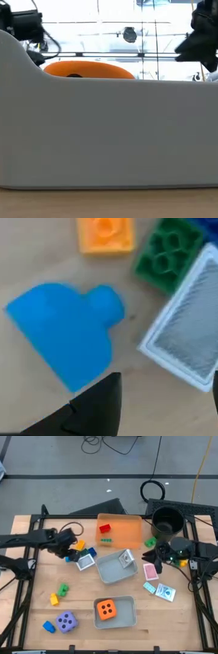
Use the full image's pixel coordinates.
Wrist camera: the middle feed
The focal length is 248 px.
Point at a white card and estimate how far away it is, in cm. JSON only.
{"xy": [203, 322], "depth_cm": 17.8}
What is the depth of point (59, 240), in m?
0.16
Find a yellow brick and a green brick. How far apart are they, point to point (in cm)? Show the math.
Yellow brick: at (104, 223), depth ≈ 14.8 cm
Green brick: at (164, 250), depth ≈ 15.8 cm
Gap across the image ≈ 3.9 cm
Depth gap = 15.8 - 14.8 = 1.0 cm
Straight-line distance = √(gap across the image² + depth gap²) = √(3.9² + 1.0²) = 4.0 cm
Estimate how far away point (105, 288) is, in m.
0.15
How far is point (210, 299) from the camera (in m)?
0.18
